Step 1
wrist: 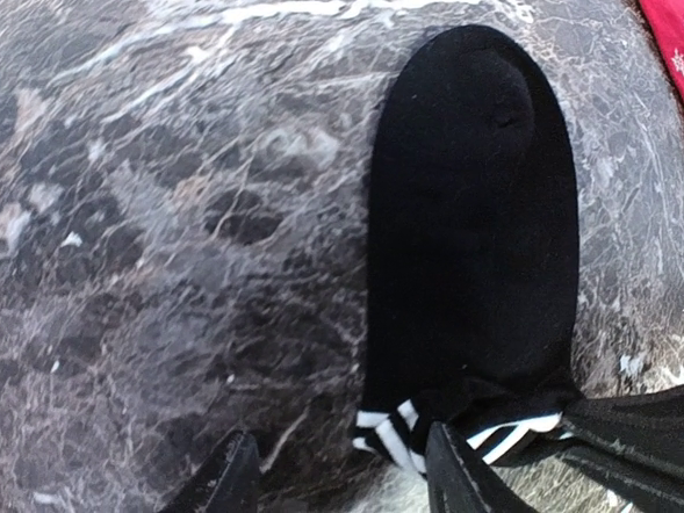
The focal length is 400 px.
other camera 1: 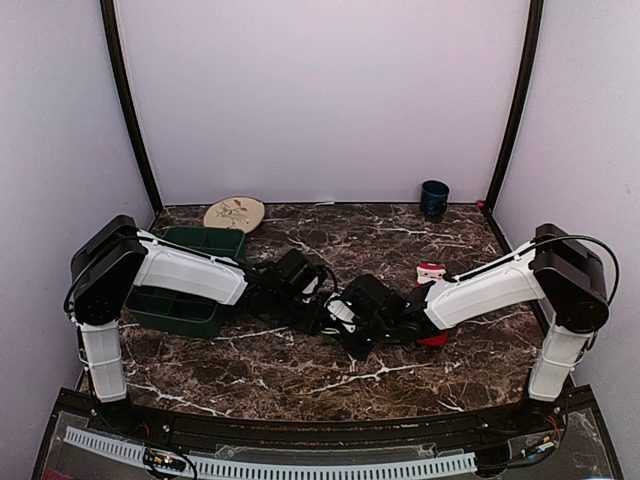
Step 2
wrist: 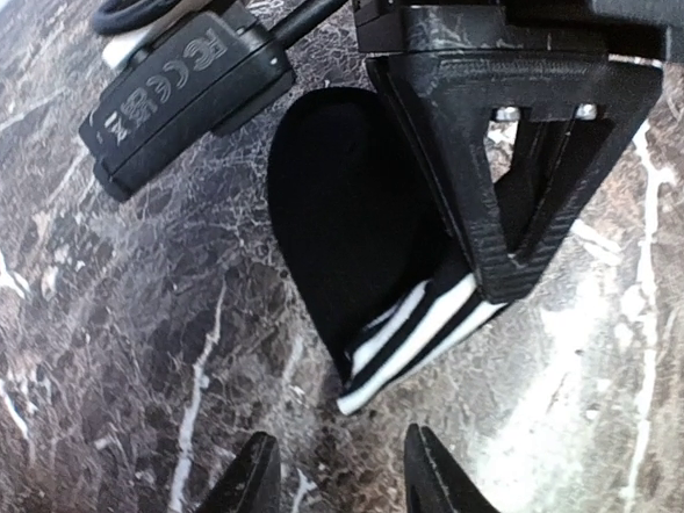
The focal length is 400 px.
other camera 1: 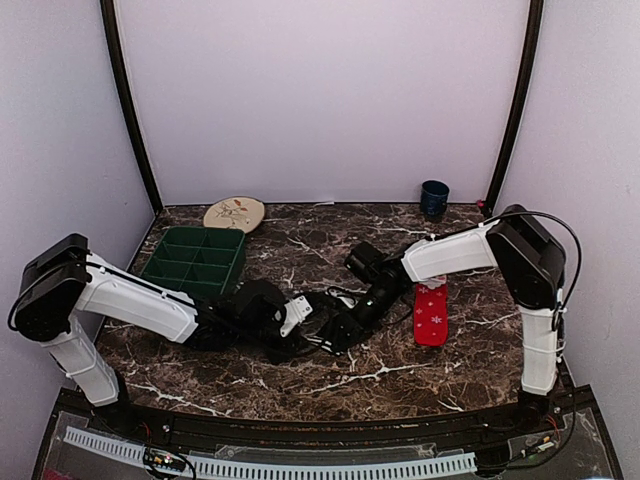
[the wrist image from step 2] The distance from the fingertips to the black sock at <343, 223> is 0.078 metres.
